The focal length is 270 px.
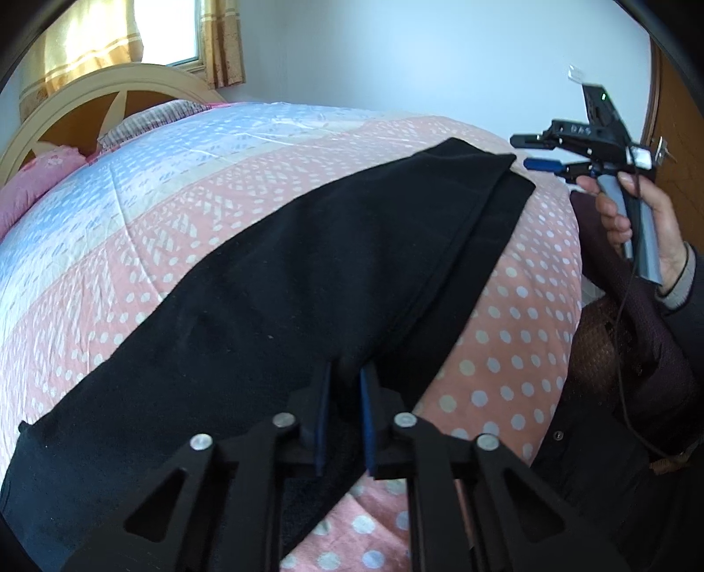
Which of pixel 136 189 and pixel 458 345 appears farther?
pixel 136 189

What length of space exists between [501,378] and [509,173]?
30.4 centimetres

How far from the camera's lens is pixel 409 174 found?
24.3 cm

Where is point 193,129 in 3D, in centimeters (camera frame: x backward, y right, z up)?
(-63.1, -47.9, 54.4)

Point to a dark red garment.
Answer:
[634, 335]

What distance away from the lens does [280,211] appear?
0.20 metres

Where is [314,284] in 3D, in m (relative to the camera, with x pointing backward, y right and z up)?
(-0.159, -0.017, 0.009)

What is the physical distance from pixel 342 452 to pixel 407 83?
1.74m

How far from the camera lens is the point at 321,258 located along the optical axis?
171 mm

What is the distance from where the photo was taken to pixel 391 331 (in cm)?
14.0

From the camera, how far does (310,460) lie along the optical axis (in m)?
0.07

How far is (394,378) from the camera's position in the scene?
5.11 inches

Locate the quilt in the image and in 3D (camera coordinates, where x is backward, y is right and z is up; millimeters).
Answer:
(505,308), at (-170, 117, -6)

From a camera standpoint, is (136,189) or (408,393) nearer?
(408,393)

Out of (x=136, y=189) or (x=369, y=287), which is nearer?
(x=369, y=287)

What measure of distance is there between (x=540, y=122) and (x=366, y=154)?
1.23m

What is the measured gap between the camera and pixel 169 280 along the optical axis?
0.613 feet

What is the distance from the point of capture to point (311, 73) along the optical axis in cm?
147.7

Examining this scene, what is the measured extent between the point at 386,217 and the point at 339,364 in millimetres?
122

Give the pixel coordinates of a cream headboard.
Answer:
[110,84]
